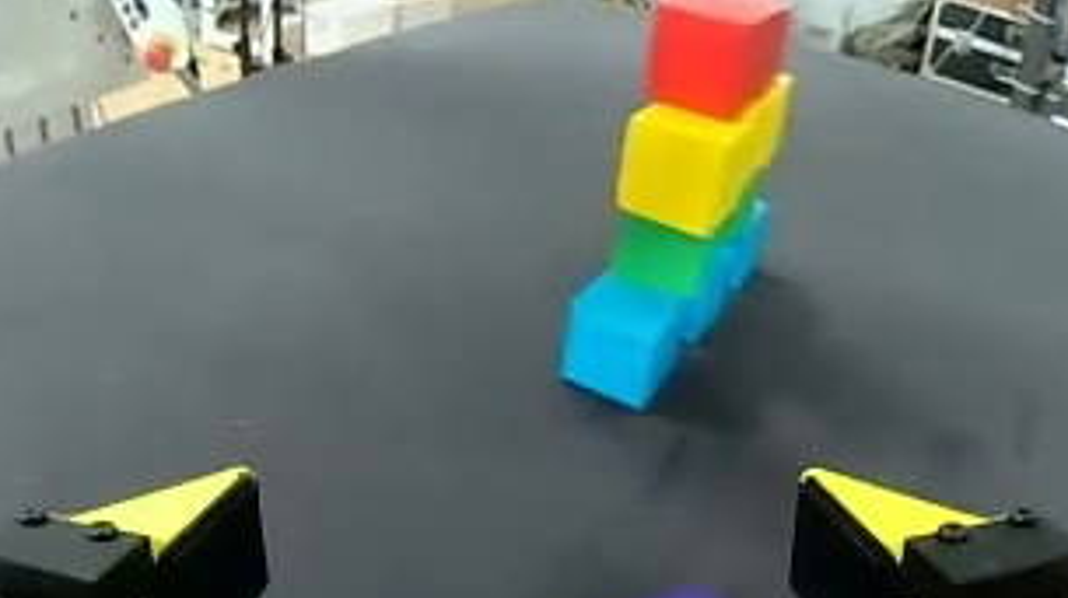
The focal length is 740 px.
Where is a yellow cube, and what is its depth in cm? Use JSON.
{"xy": [684, 176], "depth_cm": 20.9}
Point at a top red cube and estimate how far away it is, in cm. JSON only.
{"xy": [723, 40], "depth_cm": 20.4}
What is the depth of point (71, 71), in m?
0.582
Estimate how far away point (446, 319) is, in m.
0.264
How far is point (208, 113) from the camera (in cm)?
42.0
